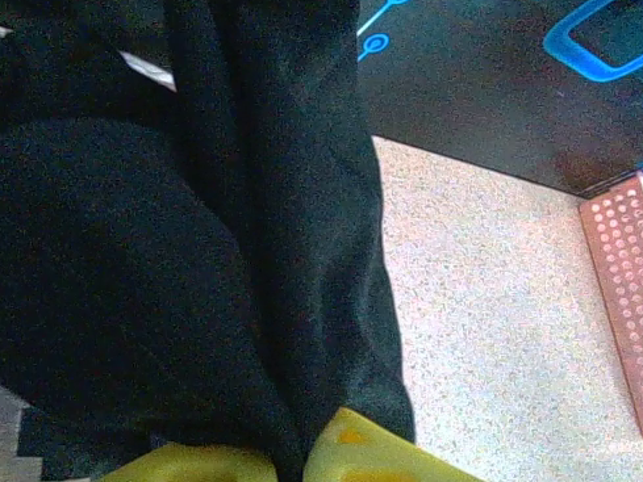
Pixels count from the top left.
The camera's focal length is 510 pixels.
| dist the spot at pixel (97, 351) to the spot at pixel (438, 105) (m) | 0.42 |
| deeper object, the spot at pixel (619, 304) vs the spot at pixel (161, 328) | spot at pixel (619, 304) |
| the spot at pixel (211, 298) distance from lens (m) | 0.07 |
